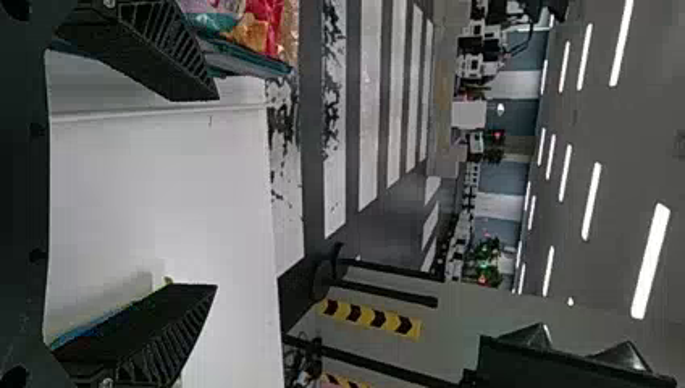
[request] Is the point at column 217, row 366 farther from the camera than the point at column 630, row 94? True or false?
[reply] false
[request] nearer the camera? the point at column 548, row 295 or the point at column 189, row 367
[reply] Looks like the point at column 189, row 367.
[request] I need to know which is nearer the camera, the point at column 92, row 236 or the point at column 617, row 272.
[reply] It looks like the point at column 92, row 236 is nearer.
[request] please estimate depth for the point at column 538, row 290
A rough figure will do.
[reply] Depth: 8.7 m.
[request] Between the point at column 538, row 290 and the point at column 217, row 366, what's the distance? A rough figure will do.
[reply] Around 9.9 m, point to point.
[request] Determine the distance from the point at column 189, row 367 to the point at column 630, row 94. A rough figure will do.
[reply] Close to 5.7 m.
